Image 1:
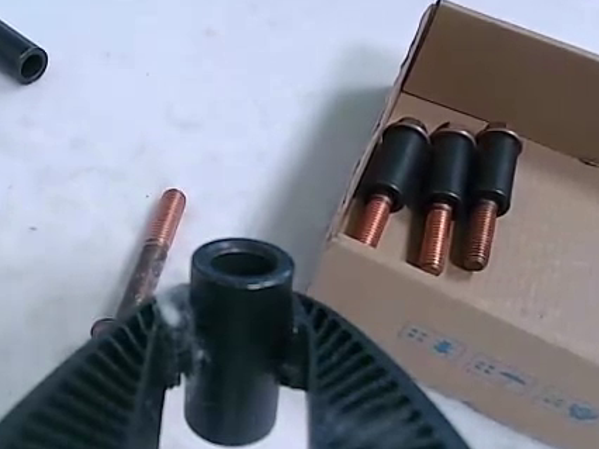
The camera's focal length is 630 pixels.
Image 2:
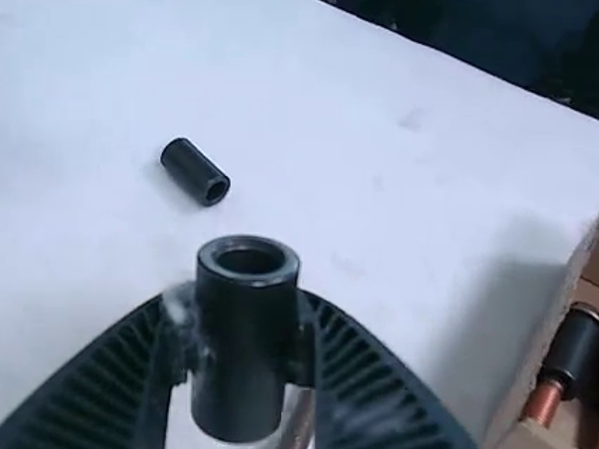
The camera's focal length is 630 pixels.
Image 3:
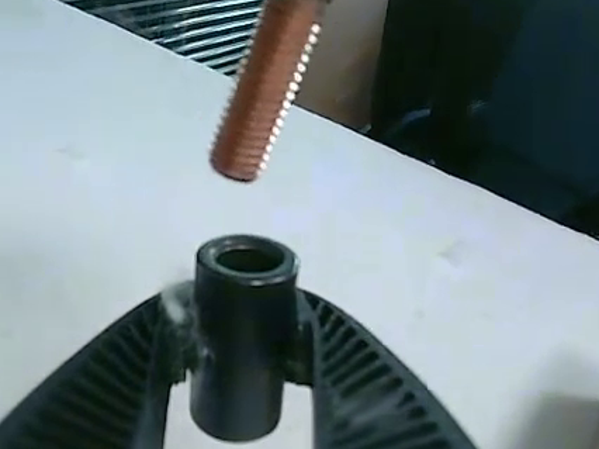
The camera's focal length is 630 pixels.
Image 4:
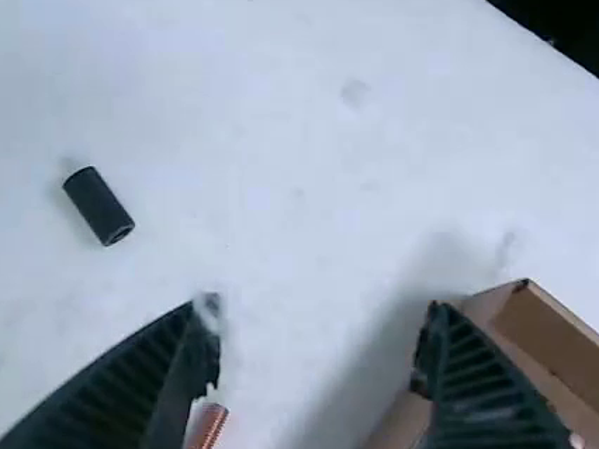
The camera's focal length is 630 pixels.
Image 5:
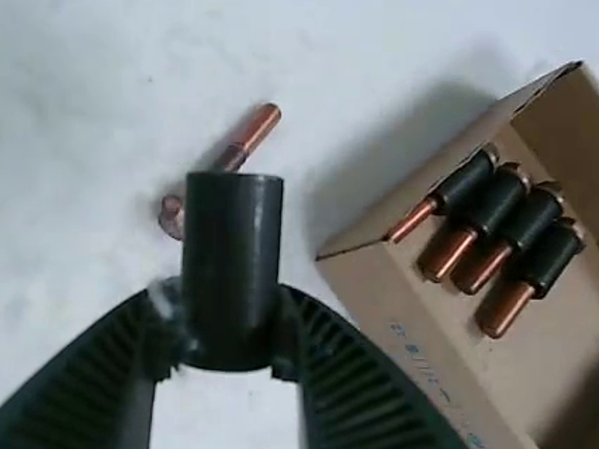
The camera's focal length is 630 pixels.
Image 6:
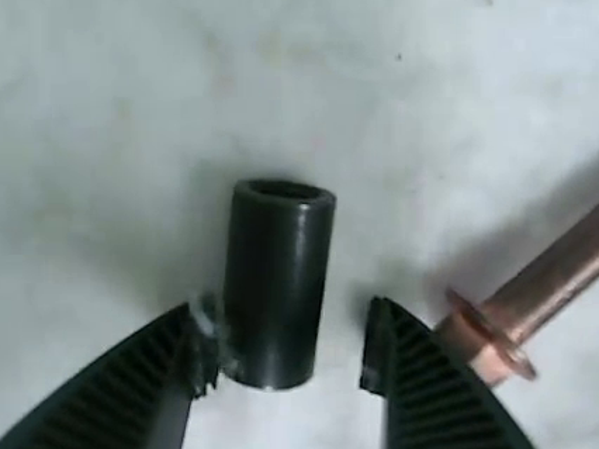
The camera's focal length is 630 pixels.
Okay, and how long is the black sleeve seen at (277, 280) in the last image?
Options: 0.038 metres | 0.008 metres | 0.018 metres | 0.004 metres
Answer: 0.038 metres
